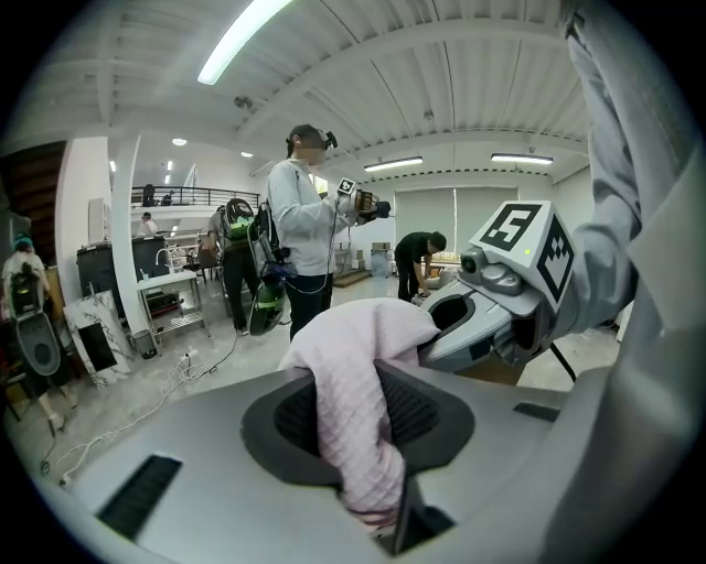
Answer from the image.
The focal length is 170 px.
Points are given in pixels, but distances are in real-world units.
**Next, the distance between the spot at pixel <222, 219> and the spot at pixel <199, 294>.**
The distance is about 0.9 m.

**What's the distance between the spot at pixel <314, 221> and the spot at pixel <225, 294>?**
Roughly 2.3 m in a straight line.

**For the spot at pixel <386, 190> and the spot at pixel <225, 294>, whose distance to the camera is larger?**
Probably the spot at pixel <386, 190>.

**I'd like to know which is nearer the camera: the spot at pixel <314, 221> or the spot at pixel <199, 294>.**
The spot at pixel <314, 221> is in front.

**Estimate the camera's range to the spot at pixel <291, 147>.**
0.7 m.

